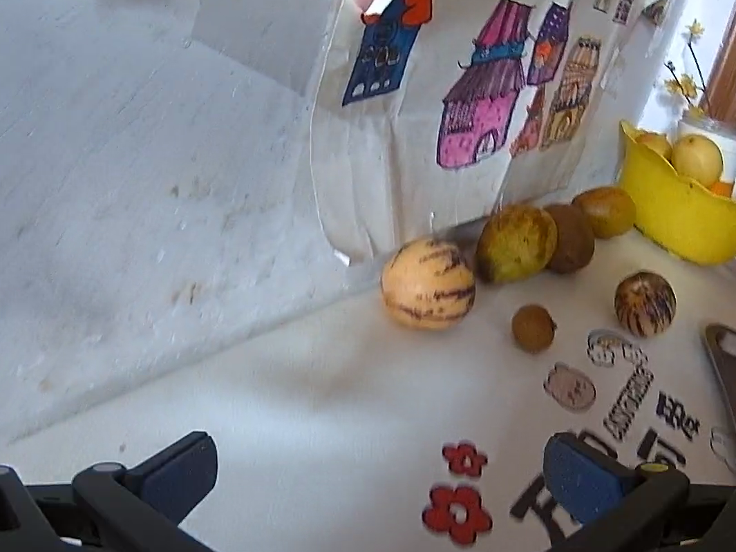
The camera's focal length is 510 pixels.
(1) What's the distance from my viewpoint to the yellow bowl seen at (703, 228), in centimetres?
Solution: 45.9
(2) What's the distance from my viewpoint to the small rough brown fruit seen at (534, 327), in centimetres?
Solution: 30.0
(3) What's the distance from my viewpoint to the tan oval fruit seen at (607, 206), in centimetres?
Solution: 46.5
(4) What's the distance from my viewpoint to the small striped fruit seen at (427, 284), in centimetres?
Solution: 27.3
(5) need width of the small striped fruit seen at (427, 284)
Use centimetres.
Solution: 5.2
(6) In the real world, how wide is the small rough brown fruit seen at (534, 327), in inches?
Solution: 1.1
